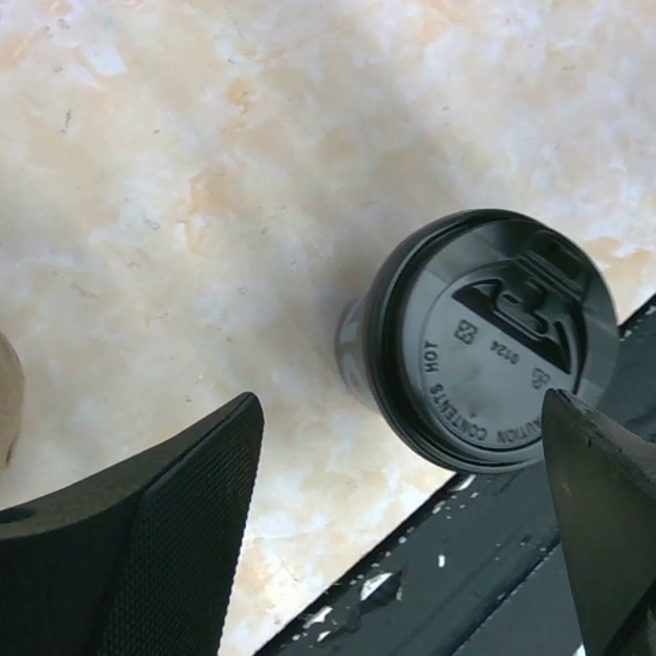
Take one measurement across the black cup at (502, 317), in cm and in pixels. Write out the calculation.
Real span ≈ 8.5 cm
Endpoints: (395, 431), (572, 244)
Span in the image = √((572 - 395)² + (431 - 244)²) = 257 px
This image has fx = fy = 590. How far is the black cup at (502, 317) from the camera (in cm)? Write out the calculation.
Distance from the camera = focal length · real span / span in the image = 590 · 8.5 / 257 = 19.5 cm
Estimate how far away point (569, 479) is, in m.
0.125
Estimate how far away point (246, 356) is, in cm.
26.4
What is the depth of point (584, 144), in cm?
34.4
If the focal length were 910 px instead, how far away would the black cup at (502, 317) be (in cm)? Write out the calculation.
Distance from the camera = focal length · real span / span in the image = 910 · 8.5 / 257 = 30.1 cm
